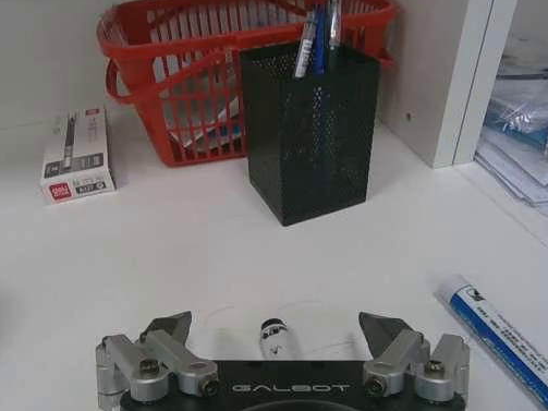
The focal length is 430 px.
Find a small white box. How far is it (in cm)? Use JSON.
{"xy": [78, 154], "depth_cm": 38.2}
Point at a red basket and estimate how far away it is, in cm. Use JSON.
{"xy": [207, 59], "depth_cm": 31.4}
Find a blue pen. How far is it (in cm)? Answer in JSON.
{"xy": [524, 373], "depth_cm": 20.1}
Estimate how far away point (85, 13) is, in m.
0.445
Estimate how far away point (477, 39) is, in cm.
29.9
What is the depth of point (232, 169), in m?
0.386
